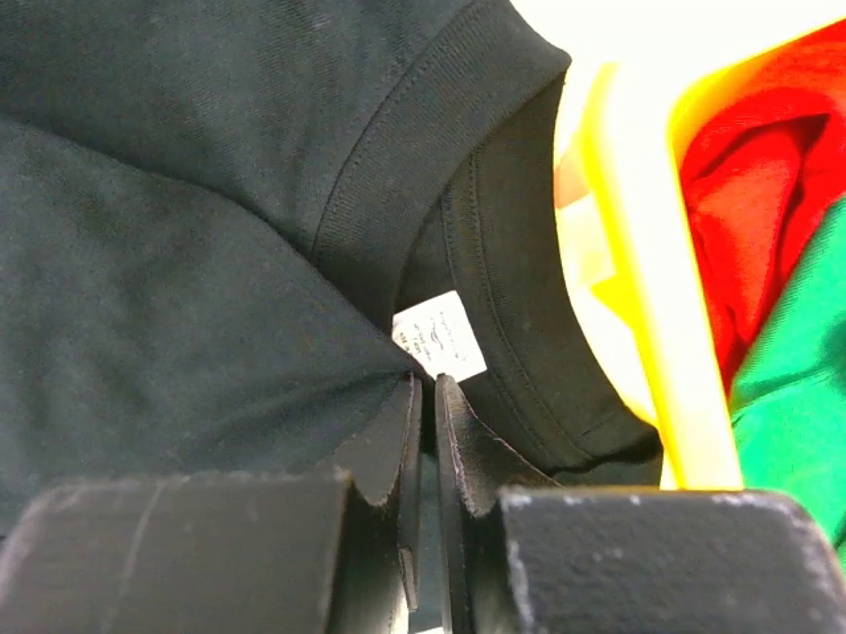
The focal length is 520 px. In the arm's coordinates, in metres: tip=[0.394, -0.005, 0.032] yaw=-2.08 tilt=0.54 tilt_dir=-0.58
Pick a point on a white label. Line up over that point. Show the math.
White label: pixel (443, 337)
Spot straight below the gripper: (427, 378)
Offset right in the image ≈ 0.005 m
Offset up in the image ≈ 0.012 m
Image right, in the arm's axes = (cos(yaw), sin(yaw)) = (cos(-2.08), sin(-2.08)) = (-0.487, -0.873)
Image up, in the arm's axes = (-sin(yaw), cos(yaw)) = (0.873, -0.487)
Move = offset right · image right + offset up · image up = 0.005 · (-0.487, -0.873) + 0.012 · (0.873, -0.487) = (0.008, -0.010) m
Goal = tip + move = (0.394, -0.005) + (0.008, -0.010) = (0.402, -0.015) m
Length of the move = √(0.008² + (-0.010)²) = 0.013 m
Lined up already (within 0.02 m)? 0.013 < 0.02, so yes
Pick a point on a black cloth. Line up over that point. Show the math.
Black cloth: pixel (200, 198)
Spot straight below the gripper: (427, 378)
Offset right in the image ≈ -0.061 m
Offset up in the image ≈ 0.053 m
Image right, in the arm's axes = (cos(yaw), sin(yaw)) = (cos(-2.08), sin(-2.08)) = (-0.487, -0.873)
Image up, in the arm's axes = (-sin(yaw), cos(yaw)) = (0.873, -0.487)
Move = offset right · image right + offset up · image up = -0.061 · (-0.487, -0.873) + 0.053 · (0.873, -0.487) = (0.076, 0.027) m
Goal = tip + move = (0.394, -0.005) + (0.076, 0.027) = (0.470, 0.022) m
Length of the move = √(0.076² + 0.027²) = 0.081 m
Lined up already (within 0.02 m)? 0.081 ≥ 0.02, so no
